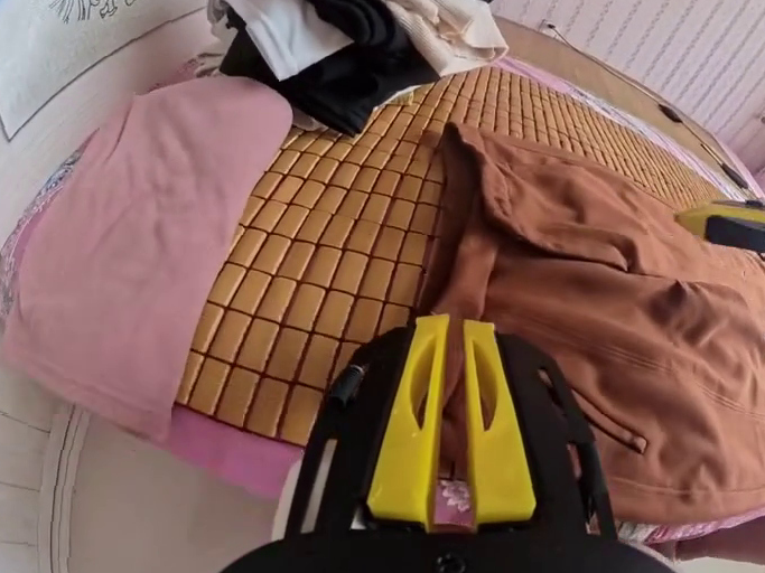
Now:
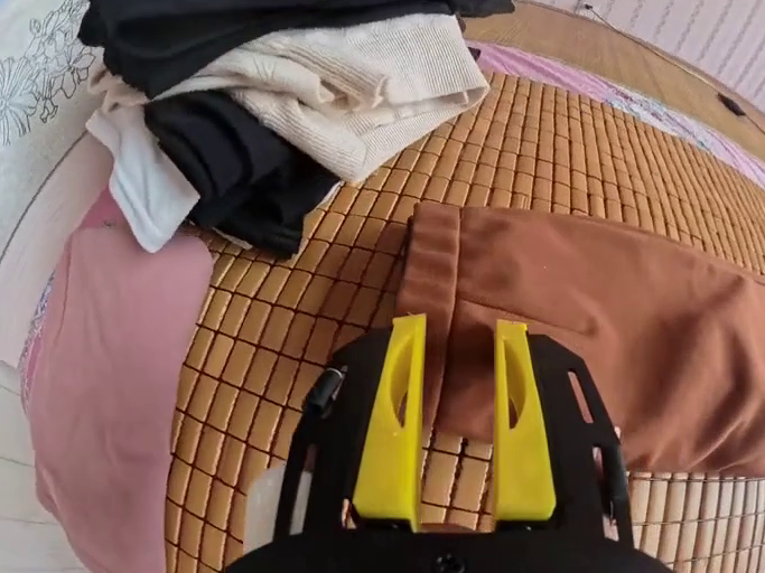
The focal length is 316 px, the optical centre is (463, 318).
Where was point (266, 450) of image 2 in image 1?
[338, 248]
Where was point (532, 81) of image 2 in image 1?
[510, 71]
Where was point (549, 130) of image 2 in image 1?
[528, 103]
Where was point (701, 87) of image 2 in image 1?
[644, 98]
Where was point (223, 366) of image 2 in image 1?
[294, 195]
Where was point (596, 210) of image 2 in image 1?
[566, 151]
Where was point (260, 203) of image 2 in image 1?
[361, 80]
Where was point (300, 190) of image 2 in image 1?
[399, 76]
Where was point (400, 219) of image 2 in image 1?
[434, 131]
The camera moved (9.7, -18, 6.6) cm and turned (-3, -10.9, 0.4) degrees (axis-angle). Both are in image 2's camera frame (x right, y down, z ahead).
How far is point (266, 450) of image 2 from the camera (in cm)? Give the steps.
Match in image 1: (338, 248)
Lens distortion: too large to triangulate
Estimated depth: about 20.9 cm
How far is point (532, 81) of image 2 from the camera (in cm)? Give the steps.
Match in image 1: (510, 71)
Lens distortion: too large to triangulate
Estimated depth: about 52.0 cm
